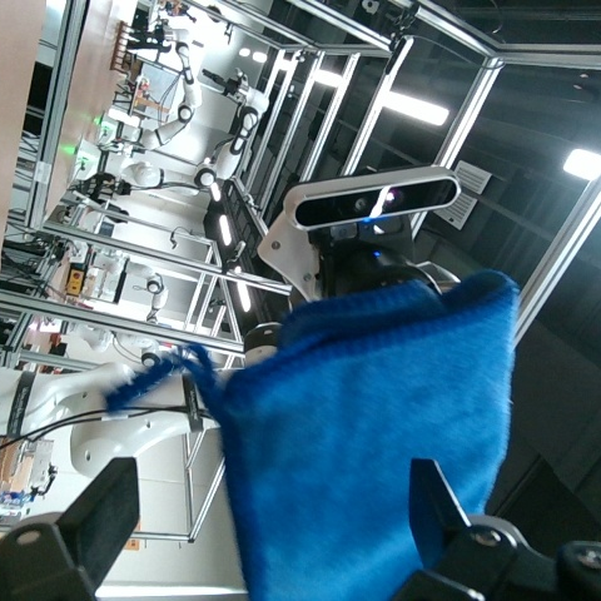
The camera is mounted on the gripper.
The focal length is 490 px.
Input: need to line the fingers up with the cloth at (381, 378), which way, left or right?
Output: Right
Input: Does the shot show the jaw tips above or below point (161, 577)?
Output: Above
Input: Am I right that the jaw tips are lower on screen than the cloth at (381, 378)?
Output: Yes
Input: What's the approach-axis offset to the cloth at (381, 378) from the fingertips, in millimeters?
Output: Approx. 25 millimeters
